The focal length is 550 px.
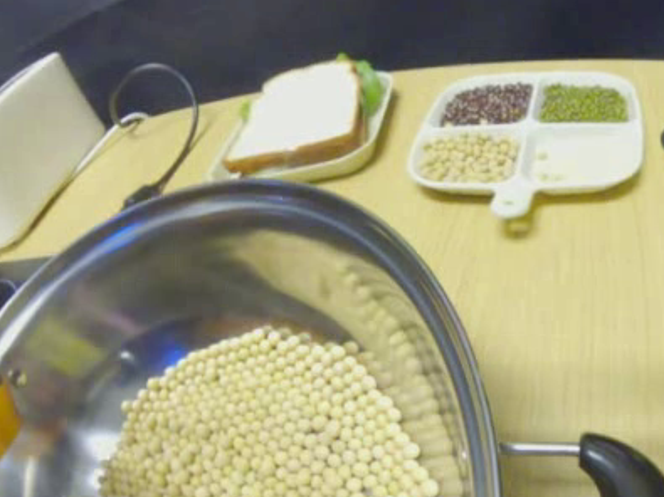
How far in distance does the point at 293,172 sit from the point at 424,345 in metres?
0.278

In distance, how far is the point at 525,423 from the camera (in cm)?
22.2

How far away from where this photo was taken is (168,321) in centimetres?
27.1

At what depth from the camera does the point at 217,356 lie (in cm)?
26.7

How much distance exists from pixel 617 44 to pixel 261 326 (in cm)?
53.4

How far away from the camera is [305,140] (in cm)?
40.9

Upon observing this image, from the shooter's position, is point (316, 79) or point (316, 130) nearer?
point (316, 130)

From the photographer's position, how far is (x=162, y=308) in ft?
0.877

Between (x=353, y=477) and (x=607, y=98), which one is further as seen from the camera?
(x=607, y=98)

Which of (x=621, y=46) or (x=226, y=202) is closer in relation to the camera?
(x=226, y=202)

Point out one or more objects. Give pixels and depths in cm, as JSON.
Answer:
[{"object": "pot", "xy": [234, 430], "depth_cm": 23.6}]

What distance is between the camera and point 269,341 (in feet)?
0.848

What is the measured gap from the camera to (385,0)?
58.1 centimetres

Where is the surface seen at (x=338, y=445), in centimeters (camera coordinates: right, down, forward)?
(-0.2, 8.9, 20.9)

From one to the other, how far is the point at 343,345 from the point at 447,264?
0.111 meters

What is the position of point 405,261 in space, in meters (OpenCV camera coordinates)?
(0.022, 0.004, 0.162)

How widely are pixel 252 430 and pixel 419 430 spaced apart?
8.2 centimetres

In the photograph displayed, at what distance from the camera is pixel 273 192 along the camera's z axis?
221 mm
